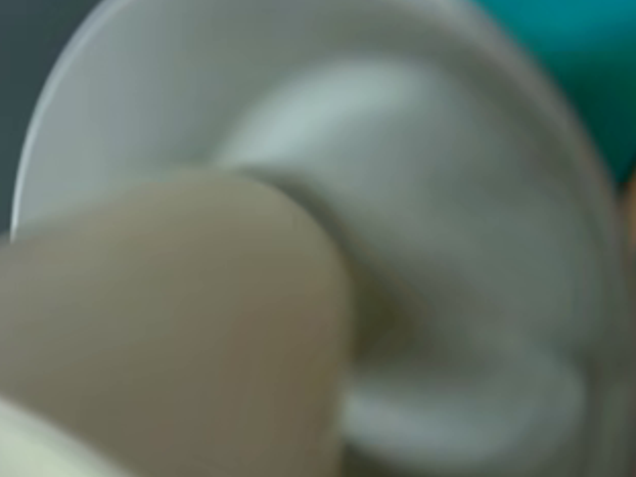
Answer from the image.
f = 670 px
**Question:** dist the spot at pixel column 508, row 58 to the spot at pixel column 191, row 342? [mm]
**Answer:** about 78mm

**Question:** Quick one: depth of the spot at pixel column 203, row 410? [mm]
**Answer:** about 77mm

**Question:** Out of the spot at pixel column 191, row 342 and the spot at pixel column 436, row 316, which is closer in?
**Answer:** the spot at pixel column 191, row 342

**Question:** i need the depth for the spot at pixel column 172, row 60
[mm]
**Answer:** about 135mm

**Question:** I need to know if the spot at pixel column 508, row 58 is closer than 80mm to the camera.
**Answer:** no

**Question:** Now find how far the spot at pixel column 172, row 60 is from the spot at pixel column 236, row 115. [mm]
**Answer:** about 17mm

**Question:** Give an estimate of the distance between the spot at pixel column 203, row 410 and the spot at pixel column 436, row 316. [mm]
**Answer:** about 63mm

